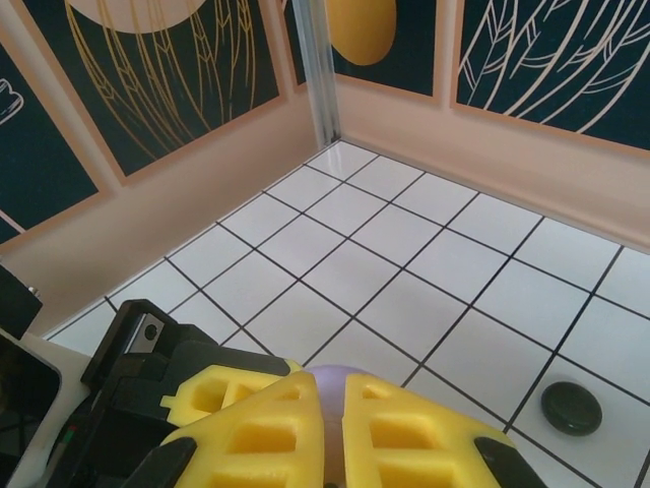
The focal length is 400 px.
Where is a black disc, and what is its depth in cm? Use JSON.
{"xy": [570, 407], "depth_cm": 36.6}
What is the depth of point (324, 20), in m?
0.695
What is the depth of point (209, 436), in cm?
6.4
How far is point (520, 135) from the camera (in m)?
0.564
